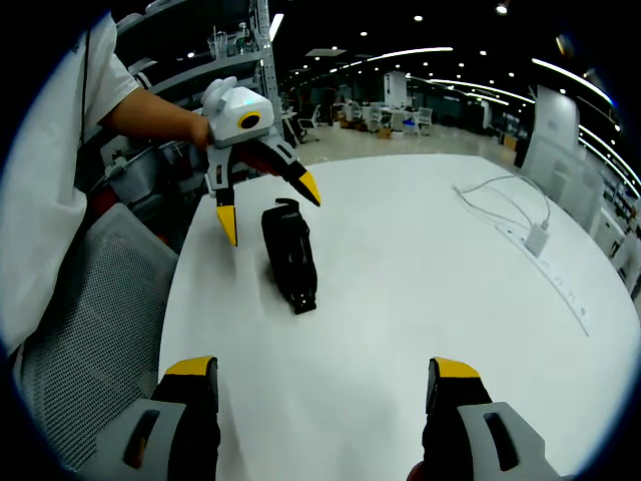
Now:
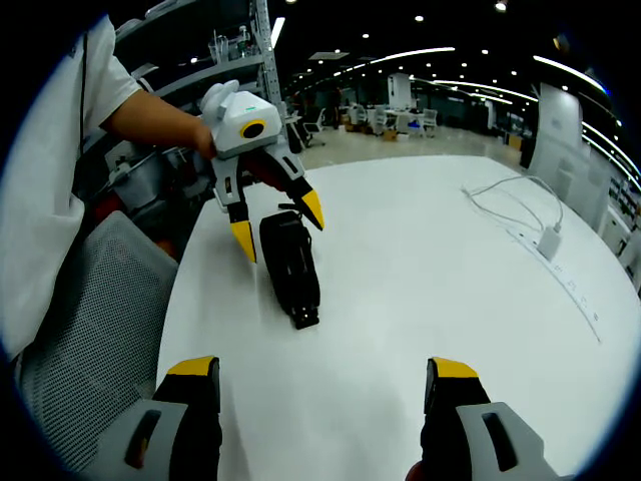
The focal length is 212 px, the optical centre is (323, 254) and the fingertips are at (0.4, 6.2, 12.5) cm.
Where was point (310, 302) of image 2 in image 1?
[308, 288]
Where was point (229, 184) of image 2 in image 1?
[220, 171]
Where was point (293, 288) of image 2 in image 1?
[293, 276]
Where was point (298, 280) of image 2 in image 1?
[297, 269]
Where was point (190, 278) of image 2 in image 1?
[190, 268]
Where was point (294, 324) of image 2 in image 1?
[293, 309]
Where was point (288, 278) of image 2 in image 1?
[288, 265]
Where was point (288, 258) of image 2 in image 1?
[289, 246]
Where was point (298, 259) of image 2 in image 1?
[298, 248]
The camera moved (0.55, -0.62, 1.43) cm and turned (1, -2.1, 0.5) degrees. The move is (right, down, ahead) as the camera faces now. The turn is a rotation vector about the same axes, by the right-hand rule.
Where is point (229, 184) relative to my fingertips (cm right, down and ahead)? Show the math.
Match in image 1: (220, 171)
Lens distortion: too large to triangulate
Depth by eye: about 22.3 cm
Right of the camera: about -11.0 cm
Down from the camera: about -8.1 cm
Offset = (right, down, depth) - fingertips = (-11.0, -8.1, 22.3) - (0.4, 6.2, 12.5) = (-11.4, -14.3, 9.8) cm
Between the fingers? no
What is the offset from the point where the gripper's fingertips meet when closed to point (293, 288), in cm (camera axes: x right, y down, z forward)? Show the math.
Match in image 1: (293, 276)
Lens distortion: small
Without the rotation = (293, 276) rotated by (-1, 2.1, -0.5) degrees = (301, 280)
Shift in x = 301 - 293 = 8 px, too small to triangulate
Depth by eye: about 19.6 cm
Right of the camera = (x - centre x) * depth / focal length = (293 - 323) * 19.6 / 212 = -2.8 cm
Down from the camera = (y - centre y) * depth / focal length = (288 - 254) * 19.6 / 212 = 3.1 cm
Offset = (right, down, depth) - fingertips = (-2.8, 3.1, 19.6) - (0.4, 6.2, 12.5) = (-3.2, -3.1, 7.1) cm
Between the fingers? no
